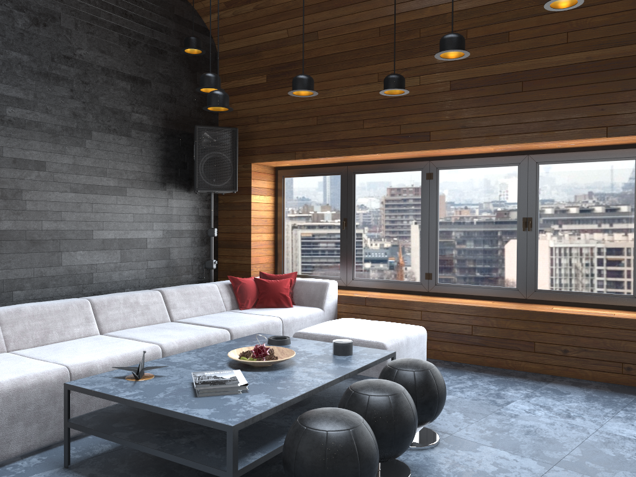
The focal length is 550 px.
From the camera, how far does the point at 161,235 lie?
19.1 ft

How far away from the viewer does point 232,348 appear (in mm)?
3608

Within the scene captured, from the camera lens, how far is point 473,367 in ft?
16.0

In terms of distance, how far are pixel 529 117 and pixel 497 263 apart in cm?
142

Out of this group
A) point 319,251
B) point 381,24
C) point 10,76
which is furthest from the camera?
point 319,251

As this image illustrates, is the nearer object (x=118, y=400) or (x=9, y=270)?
(x=118, y=400)

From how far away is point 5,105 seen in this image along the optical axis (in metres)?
4.42

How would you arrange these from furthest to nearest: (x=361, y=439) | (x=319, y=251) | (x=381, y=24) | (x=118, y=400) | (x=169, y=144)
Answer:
(x=319, y=251) > (x=169, y=144) > (x=381, y=24) > (x=118, y=400) > (x=361, y=439)

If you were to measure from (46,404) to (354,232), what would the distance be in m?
3.78

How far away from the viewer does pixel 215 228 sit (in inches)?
236

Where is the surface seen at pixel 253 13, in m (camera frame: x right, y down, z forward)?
(-0.70, -2.43, 5.98)

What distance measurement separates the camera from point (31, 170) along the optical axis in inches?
182

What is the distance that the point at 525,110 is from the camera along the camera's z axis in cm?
470

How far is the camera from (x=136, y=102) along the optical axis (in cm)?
552

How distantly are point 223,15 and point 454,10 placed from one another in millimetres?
2590

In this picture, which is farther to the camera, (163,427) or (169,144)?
(169,144)

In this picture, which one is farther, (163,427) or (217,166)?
(217,166)

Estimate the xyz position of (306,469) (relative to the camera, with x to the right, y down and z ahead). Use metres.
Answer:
(-0.04, 0.89, 2.12)

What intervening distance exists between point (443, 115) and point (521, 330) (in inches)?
80.4

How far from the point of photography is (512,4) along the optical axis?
4751 mm

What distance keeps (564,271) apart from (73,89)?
471cm

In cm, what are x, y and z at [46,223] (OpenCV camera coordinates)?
(-233, -12, 473)

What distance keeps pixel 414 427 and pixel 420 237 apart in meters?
3.26
